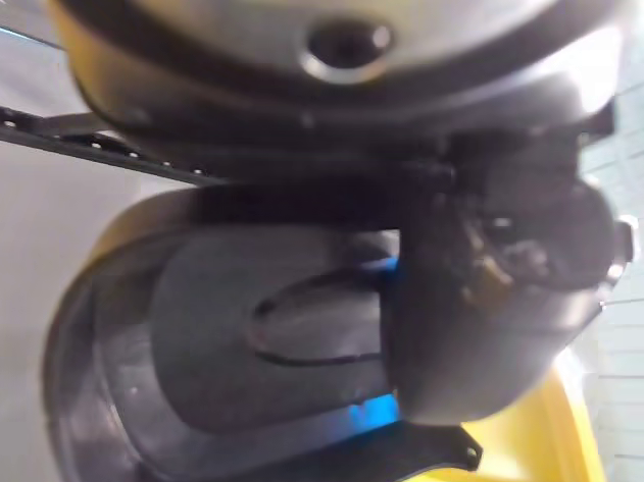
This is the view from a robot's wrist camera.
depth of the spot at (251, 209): 0.073 m
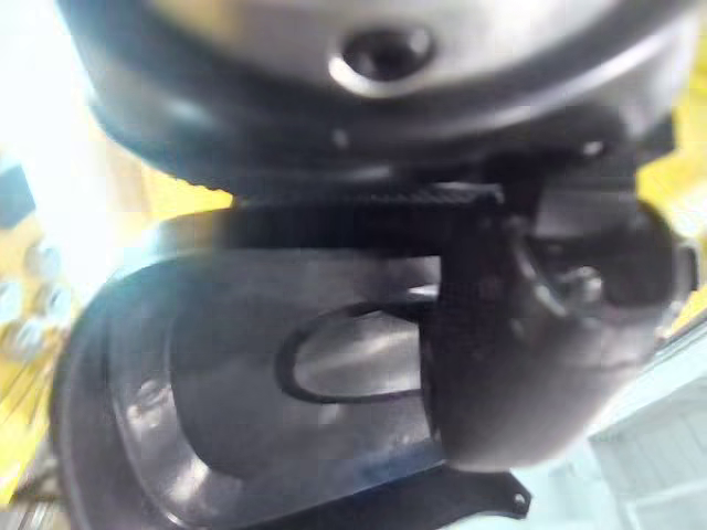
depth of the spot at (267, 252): 0.070 m
